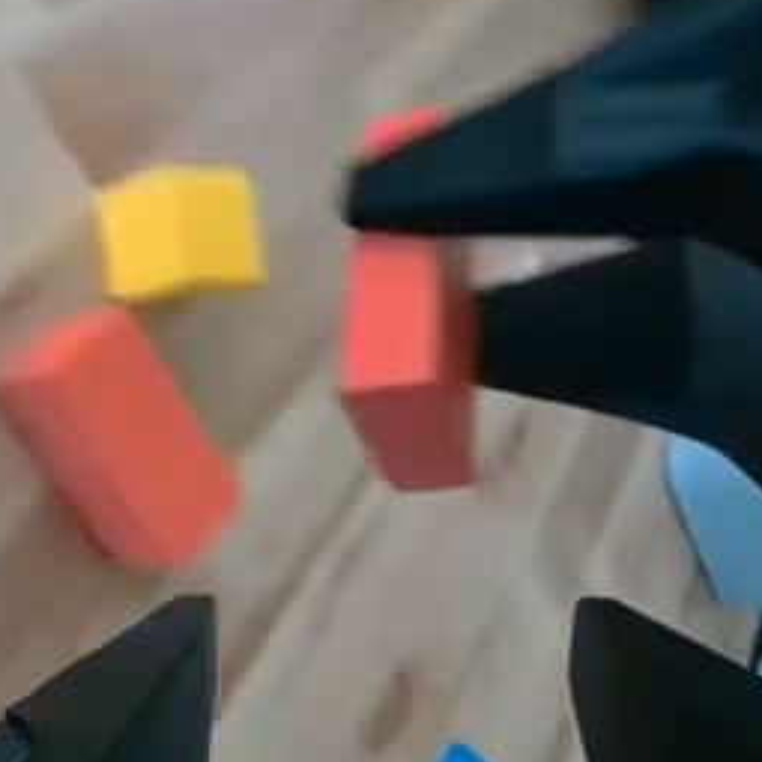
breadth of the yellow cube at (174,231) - 1.7 in
